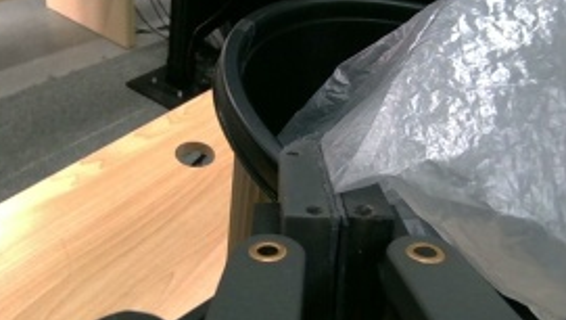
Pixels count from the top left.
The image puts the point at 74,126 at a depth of 1575 millimeters.
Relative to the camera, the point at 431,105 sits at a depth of 130 millimeters.
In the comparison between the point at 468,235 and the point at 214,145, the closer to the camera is the point at 468,235.
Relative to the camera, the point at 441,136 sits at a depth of 121 millimeters.
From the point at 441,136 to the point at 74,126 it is 1651 millimeters.
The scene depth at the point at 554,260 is 114 millimeters.
